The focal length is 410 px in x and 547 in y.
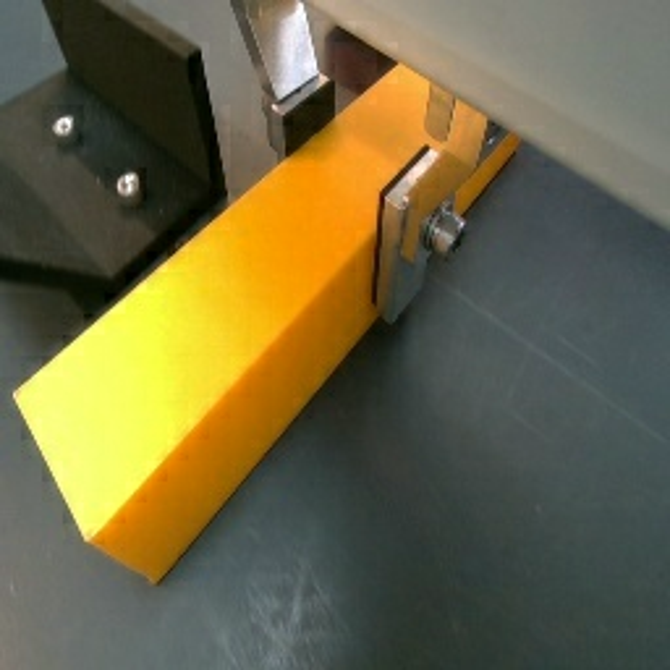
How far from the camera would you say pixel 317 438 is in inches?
5.11

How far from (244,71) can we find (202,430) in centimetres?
18.4

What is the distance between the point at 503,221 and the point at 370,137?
7.2 centimetres

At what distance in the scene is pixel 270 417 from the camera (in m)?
0.116

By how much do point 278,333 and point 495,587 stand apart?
0.078m

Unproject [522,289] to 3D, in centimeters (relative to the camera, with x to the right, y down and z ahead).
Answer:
(7.4, -1.3, 15.5)

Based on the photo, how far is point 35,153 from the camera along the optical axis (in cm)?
18.4

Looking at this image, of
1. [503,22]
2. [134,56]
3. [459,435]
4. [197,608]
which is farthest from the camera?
[134,56]

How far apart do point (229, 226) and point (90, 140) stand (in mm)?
118

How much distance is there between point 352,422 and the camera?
0.132 meters

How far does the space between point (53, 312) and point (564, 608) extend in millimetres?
183

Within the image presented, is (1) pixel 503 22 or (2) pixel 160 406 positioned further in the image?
(2) pixel 160 406

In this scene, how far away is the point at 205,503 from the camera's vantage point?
0.110 metres

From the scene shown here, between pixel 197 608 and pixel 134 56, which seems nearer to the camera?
pixel 197 608

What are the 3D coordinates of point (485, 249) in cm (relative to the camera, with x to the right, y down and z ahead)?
(6.4, -2.6, 16.5)

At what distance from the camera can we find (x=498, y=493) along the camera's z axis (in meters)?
0.121

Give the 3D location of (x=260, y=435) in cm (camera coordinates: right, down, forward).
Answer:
(-1.9, 2.2, 11.6)

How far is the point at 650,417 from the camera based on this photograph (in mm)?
131

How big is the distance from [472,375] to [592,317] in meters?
0.052

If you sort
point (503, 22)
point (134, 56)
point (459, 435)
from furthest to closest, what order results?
point (134, 56) > point (459, 435) > point (503, 22)

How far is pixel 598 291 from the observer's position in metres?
0.155

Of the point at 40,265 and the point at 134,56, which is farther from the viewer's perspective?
the point at 134,56

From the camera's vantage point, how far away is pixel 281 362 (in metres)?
0.107
